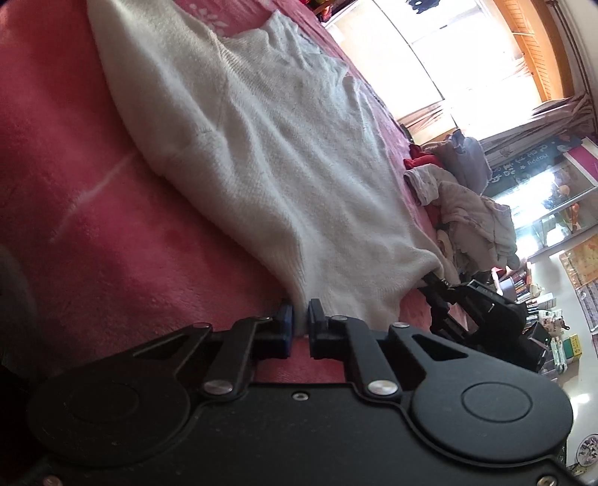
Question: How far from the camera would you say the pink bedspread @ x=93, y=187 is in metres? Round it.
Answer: 0.10

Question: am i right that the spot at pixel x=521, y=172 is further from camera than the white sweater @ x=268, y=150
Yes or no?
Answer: yes

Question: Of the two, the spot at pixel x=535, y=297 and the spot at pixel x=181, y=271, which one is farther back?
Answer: spot at pixel x=535, y=297

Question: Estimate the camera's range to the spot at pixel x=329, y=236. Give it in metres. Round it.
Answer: 0.23

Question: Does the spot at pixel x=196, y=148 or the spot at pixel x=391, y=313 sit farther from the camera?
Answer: spot at pixel x=391, y=313

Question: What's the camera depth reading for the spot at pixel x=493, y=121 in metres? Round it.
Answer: 2.66

